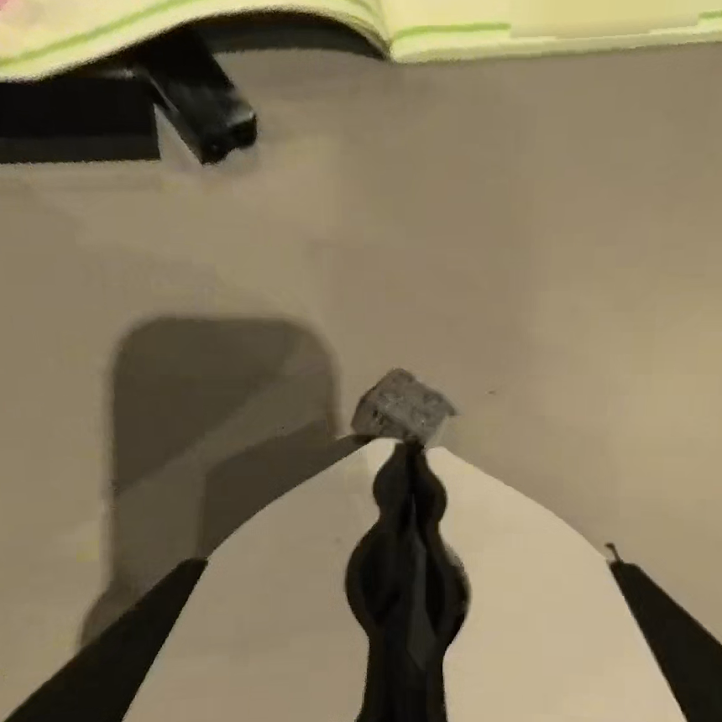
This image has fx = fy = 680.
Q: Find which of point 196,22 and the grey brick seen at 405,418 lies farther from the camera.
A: Point 196,22 is more distant.
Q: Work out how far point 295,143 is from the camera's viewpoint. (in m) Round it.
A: Point 295,143 sits about 0.18 m away.
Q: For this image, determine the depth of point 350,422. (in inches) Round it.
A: 6 in from the camera.
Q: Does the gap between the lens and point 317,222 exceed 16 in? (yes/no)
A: No
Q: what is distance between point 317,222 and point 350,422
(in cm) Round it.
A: Best guess: 5 cm.
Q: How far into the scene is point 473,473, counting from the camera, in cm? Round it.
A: Maybe 11 cm.
